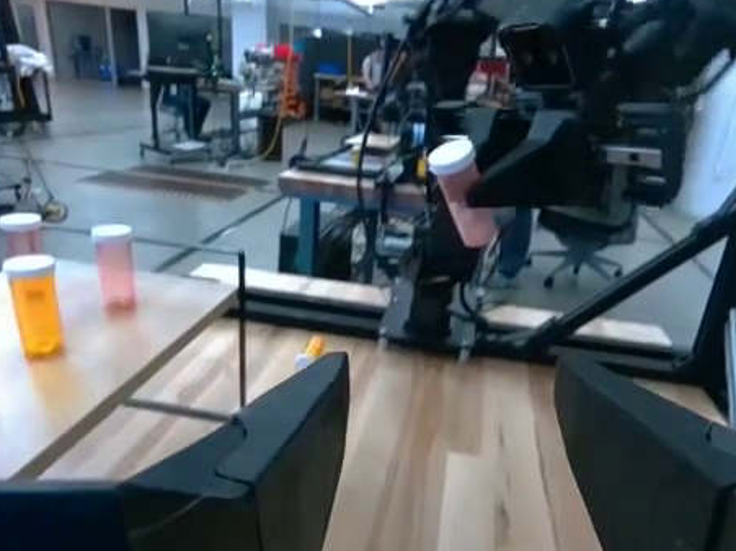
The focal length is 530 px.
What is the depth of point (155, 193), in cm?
440.2
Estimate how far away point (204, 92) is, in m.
5.307
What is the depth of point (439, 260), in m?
0.657
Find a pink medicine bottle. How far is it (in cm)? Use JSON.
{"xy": [474, 229], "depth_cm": 33.9}
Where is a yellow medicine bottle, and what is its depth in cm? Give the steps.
Position in the image: (28, 269)
Endpoints: (28, 255), (39, 355)
Size in pixels = √((39 - 28)² + (355 - 255)²) = 101 px
True size ≈ 6.5 cm
Depth = focal length · true size / size in pixels = 530 · 6.5 / 101 = 34.1 cm
